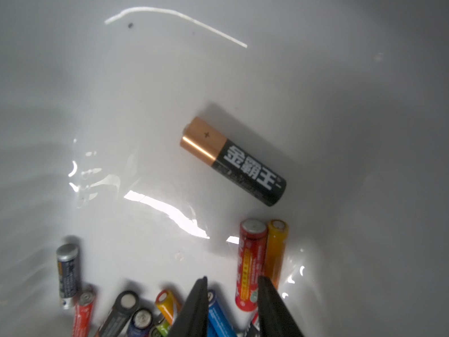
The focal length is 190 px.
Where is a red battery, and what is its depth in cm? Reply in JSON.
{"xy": [252, 236], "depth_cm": 9.6}
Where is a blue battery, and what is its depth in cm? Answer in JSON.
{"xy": [220, 323], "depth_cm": 12.2}
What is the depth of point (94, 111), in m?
0.089
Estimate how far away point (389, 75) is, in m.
0.077
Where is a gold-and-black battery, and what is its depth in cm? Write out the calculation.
Pixel: (215, 149)
Endpoints: (185, 128), (281, 194)
Apparent span = sqrt((281 - 185)**2 + (194 - 128)**2) = 116 px
Real span ~ 5.0 cm
Depth = focal length * real span / apparent span = 190 * 5.0 / 116 = 8.2 cm
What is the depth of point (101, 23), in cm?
7.6
